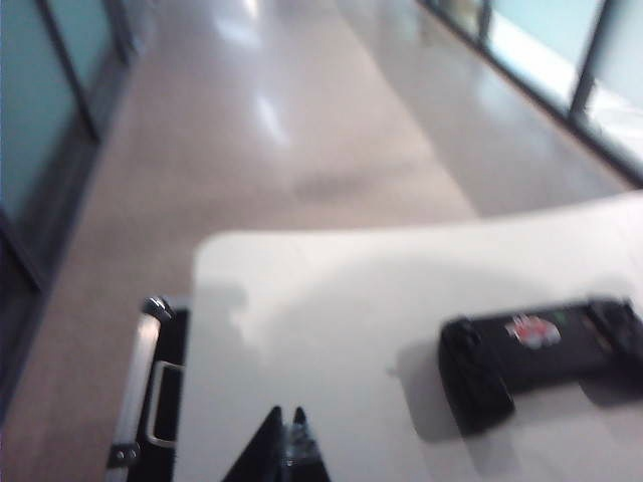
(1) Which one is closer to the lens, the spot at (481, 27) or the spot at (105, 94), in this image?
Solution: spot at (105, 94)
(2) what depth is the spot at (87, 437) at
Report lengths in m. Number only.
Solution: 1.15
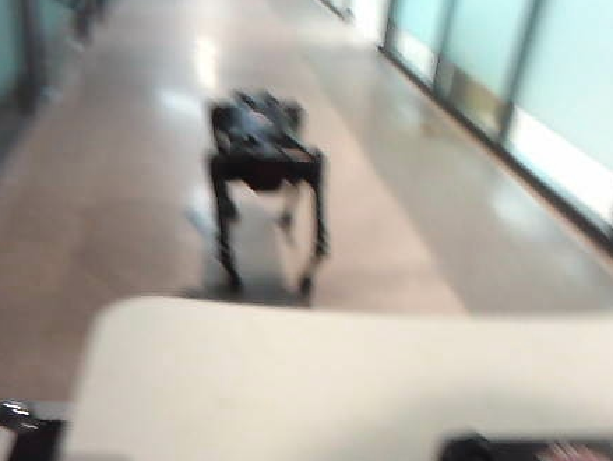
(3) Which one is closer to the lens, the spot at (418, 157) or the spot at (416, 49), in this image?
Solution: spot at (418, 157)
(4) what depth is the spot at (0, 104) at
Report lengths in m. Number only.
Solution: 2.69
